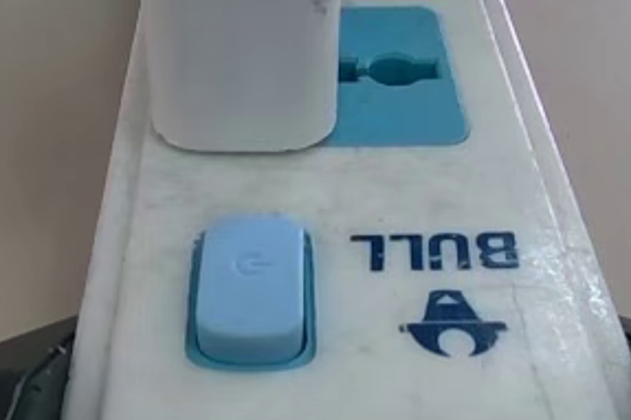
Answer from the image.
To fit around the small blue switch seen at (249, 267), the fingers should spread 1.1 centimeters.
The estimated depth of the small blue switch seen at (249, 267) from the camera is 9.0 centimeters.
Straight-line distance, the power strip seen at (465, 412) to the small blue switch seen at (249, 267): 2.6 centimeters.
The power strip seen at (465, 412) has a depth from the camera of 8.1 centimeters.
